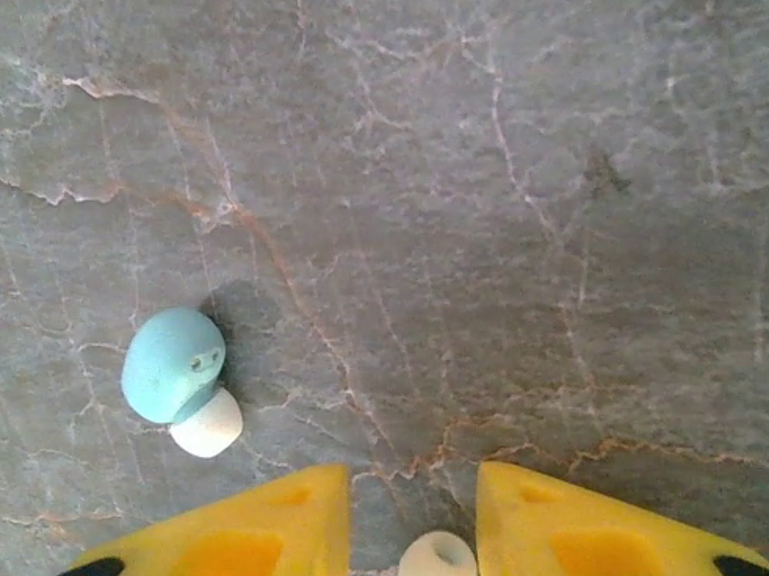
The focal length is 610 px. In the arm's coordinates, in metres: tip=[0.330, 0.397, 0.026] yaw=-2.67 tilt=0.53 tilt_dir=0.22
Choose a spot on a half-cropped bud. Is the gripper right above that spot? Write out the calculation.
Half-cropped bud: pixel (437, 575)
Where the gripper would land: (427, 475)
Offset right in the image ≈ 0.005 m
Offset up in the image ≈ -0.013 m
Image right, in the arm's axes = (cos(yaw), sin(yaw)) = (cos(-2.67), sin(-2.67)) = (-0.891, -0.454)
Image up, in the arm's axes = (-sin(yaw), cos(yaw)) = (0.454, -0.891)
Move = offset right * image right + offset up * image up = 0.005 * (-0.891, -0.454) + (-0.013) * (0.454, -0.891) = (-0.010, 0.009) m
New position = tip + move = (0.330, 0.397) + (-0.010, 0.009) = (0.320, 0.406) m
Distance to move = sqrt((-0.010)^2 + 0.009^2) = 0.013 m
Lined up (within 0.02 m)? 0.013 < 0.02, so yes
